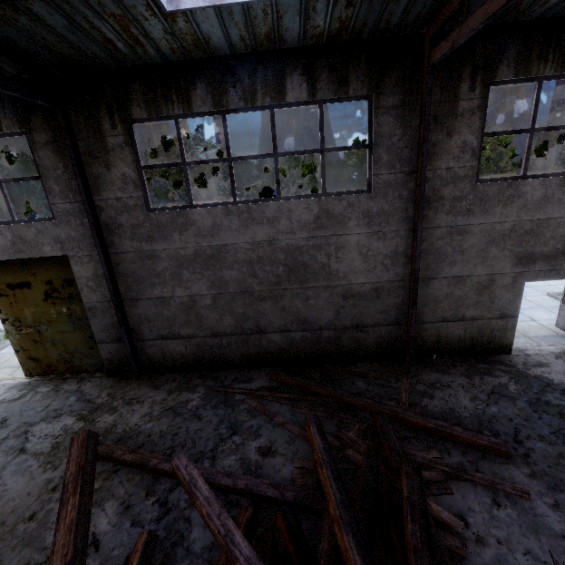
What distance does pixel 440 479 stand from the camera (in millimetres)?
5131

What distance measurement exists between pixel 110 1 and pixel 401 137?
19.2ft

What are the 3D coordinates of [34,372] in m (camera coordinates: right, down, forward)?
(-7.90, 2.86, 9.25)

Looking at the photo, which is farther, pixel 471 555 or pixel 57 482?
pixel 57 482

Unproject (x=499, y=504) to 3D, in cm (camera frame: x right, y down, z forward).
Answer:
(353, 362, 479)

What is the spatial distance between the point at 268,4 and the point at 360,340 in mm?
7637

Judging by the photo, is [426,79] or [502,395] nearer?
[426,79]

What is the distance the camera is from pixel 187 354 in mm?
8636

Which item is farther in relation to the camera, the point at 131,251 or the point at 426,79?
the point at 131,251

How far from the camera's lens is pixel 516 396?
6894 millimetres

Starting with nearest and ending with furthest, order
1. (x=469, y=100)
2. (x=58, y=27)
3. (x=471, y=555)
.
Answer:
(x=471, y=555)
(x=58, y=27)
(x=469, y=100)

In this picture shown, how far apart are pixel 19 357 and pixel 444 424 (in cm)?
1200

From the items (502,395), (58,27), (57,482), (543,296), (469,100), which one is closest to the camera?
(58,27)

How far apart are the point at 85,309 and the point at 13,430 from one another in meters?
3.26

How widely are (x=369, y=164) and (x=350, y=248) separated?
2023 millimetres

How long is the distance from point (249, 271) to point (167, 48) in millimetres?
5019

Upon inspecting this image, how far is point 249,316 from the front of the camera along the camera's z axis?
26.8 feet

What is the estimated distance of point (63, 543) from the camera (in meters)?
3.02

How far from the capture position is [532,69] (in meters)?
6.09

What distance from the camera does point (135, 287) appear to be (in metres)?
7.97

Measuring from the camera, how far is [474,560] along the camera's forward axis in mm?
4144

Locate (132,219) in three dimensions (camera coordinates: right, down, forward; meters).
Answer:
(-3.81, -1.59, 7.34)

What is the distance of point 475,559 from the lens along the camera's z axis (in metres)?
4.16
